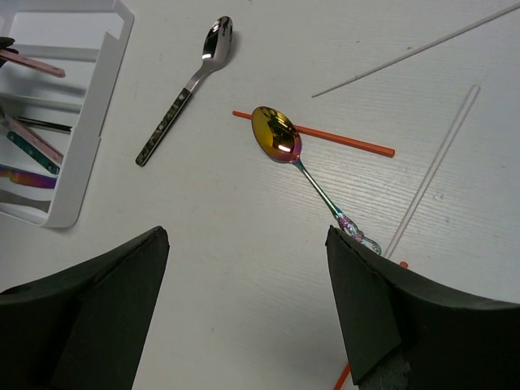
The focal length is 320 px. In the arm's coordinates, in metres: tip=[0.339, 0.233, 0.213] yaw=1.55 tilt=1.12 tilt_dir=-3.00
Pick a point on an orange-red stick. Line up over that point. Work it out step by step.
Orange-red stick: pixel (378, 149)
Going straight down, the gripper lands at: (314, 252)
Error right in the picture ≈ 0.069 m
Error up in the picture ≈ 0.101 m
Picture right, in the arm's axes = (cos(yaw), sin(yaw)) = (cos(1.55), sin(1.55)) = (0.021, 1.000)
Picture up, in the arm's axes = (-sin(yaw), cos(yaw)) = (-1.000, 0.021)
Move = error right · picture right + error up · picture up = 0.069 · (0.021, 1.000) + 0.101 · (-1.000, 0.021) = (-0.100, 0.071) m
Target = tip + move = (0.339, 0.233) + (-0.100, 0.071) = (0.239, 0.304) m
Length of the move = √((-0.100)² + 0.071²) = 0.123 m
Lined up before moving (within 0.02 m)? 0.123 ≥ 0.02, so no
